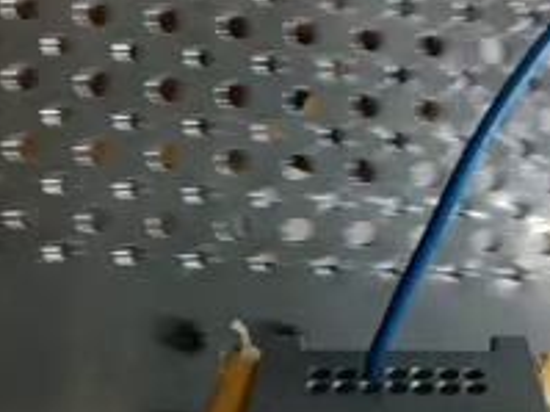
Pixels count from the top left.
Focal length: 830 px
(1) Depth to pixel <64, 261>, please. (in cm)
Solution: 25.9 cm from the camera.
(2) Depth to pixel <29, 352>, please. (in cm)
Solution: 26.0 cm from the camera.
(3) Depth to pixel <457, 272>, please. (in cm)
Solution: 25.9 cm from the camera.
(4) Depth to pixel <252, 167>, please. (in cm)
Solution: 25.7 cm from the camera.
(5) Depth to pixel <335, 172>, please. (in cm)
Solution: 25.8 cm from the camera.
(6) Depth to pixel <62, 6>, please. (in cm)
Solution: 25.5 cm from the camera.
